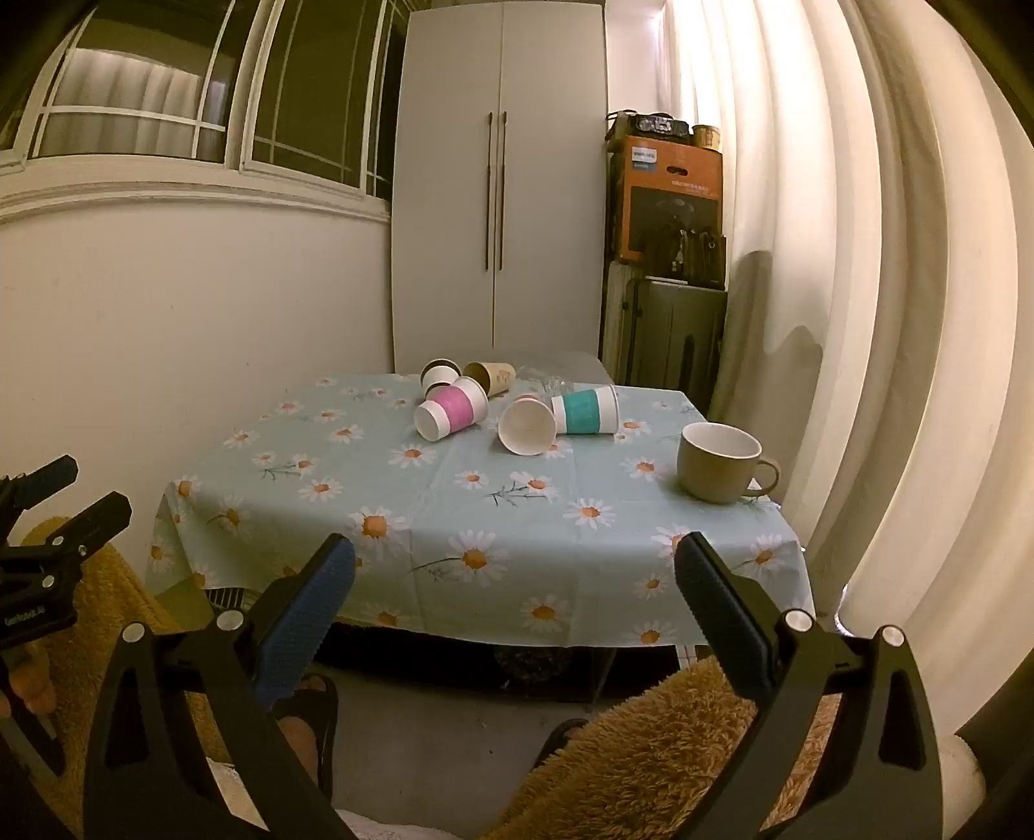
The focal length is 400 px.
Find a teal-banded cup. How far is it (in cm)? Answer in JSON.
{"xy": [585, 411], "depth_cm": 54.4}
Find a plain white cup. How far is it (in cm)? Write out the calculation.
Position in the image: (527, 422)
Endpoints: (527, 395), (527, 455)
Size in the image = 455 - 395 = 60 px
True size: about 7.8 cm
Distance from the camera = focal length * true size / size in the image = 400 * 7.8 / 60 = 52.0 cm
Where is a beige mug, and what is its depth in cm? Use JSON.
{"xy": [720, 462], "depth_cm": 37.7}
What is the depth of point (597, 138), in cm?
141.6
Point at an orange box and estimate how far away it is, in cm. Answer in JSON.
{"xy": [671, 194], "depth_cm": 124.5}
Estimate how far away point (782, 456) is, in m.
0.975
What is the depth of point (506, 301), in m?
1.767
